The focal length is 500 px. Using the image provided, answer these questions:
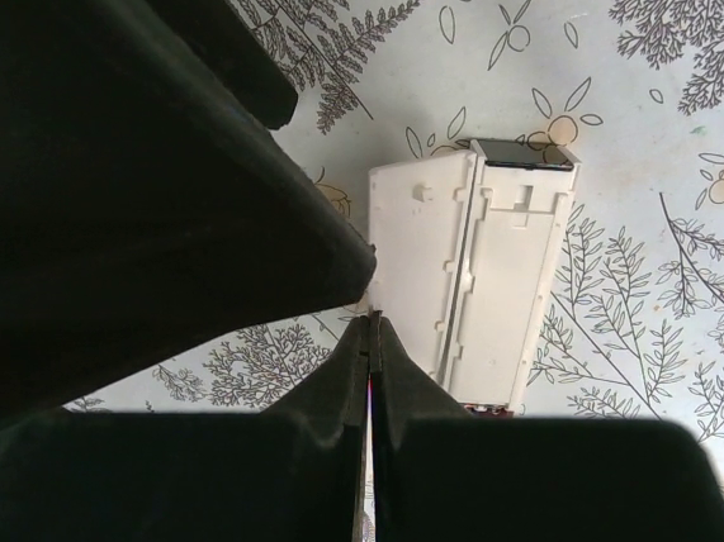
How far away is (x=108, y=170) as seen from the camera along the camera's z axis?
0.059 m

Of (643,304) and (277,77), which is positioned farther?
(643,304)

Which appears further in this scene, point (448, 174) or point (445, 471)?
point (448, 174)

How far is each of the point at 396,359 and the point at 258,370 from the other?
112 mm

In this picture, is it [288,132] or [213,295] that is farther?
[288,132]

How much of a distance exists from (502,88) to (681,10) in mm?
52

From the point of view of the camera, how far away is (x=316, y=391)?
0.090m

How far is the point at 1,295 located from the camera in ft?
0.214

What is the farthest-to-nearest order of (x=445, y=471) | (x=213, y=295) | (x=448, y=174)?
(x=448, y=174), (x=213, y=295), (x=445, y=471)

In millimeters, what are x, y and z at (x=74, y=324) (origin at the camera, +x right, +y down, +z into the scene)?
(-42, 8, 73)

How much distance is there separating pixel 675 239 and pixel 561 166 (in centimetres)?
6.5

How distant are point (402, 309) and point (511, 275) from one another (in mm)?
35

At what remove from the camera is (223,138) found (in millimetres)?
62

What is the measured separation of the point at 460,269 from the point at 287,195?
0.284ft

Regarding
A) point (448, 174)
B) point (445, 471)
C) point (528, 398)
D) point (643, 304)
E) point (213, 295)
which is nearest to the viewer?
point (445, 471)

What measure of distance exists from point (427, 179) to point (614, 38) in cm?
7.1

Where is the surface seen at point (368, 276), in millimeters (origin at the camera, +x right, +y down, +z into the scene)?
(1, 1, 99)

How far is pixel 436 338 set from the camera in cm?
16.1

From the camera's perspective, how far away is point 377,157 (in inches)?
6.30

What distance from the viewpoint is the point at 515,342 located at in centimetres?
16.3

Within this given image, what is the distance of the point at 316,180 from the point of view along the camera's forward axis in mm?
166

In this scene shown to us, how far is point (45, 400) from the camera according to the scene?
0.068 m

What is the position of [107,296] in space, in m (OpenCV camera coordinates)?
(-0.037, 0.004, 0.073)
